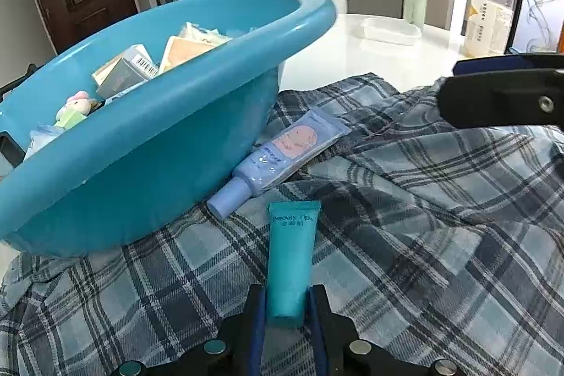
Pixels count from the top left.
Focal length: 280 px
If the robot grabbed at the view's centre and missed the blue plastic basin at [117, 176], on which side of the blue plastic basin at [117, 176] did that attempt land, left or right? Answer: right
Would a gripper entering from the right border of the photo reach the blue plastic basin at [117, 176] sooner than one entering from the left border? Answer: no
